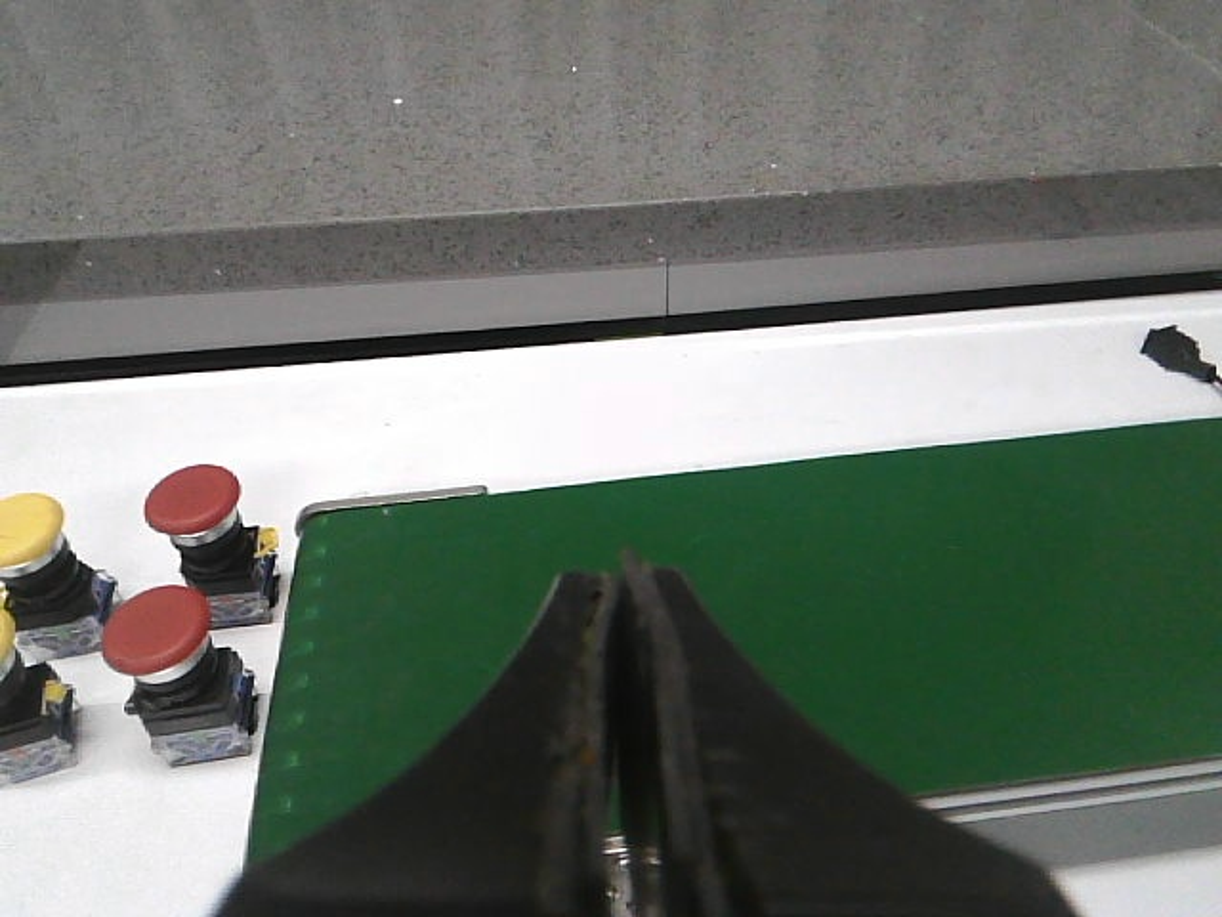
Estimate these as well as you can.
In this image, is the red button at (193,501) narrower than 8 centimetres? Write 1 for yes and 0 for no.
1
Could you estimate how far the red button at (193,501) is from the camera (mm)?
About 389 millimetres.
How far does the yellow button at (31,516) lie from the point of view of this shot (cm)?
About 38.5 centimetres.
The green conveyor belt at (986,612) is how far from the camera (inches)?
About 13.5 inches.
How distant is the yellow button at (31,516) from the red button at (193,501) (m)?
About 0.064 metres.
